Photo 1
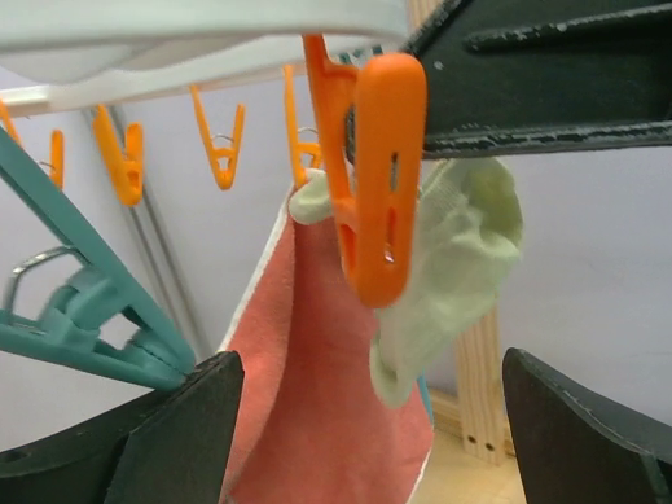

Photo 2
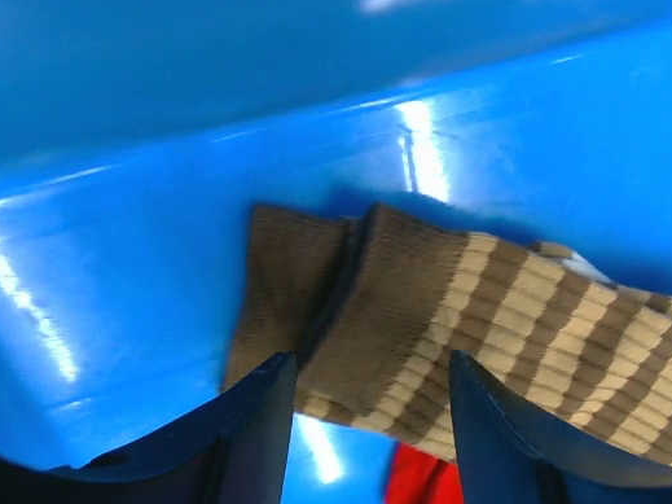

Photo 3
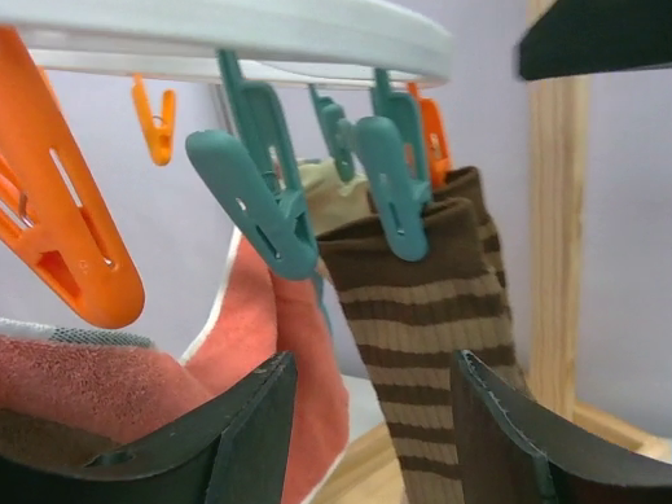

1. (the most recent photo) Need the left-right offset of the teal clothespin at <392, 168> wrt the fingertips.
Right 0.7 centimetres.
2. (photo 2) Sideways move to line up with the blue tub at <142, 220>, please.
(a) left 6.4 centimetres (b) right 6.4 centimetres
a
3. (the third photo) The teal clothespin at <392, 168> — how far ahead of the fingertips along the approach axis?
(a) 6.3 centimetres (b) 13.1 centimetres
a
